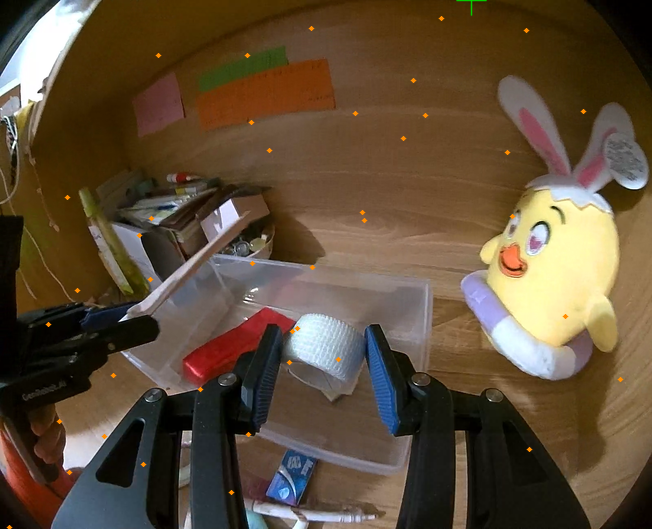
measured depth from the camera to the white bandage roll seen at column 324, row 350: 10 cm
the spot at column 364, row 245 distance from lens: 34 cm
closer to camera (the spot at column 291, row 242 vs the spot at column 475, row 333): the spot at column 475, row 333
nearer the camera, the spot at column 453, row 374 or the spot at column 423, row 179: the spot at column 453, row 374
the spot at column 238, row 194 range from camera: 30 cm
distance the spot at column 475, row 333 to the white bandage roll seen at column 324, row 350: 22 cm
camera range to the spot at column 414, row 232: 30 cm
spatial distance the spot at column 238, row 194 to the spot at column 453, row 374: 32 cm
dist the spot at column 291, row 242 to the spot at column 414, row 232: 18 cm
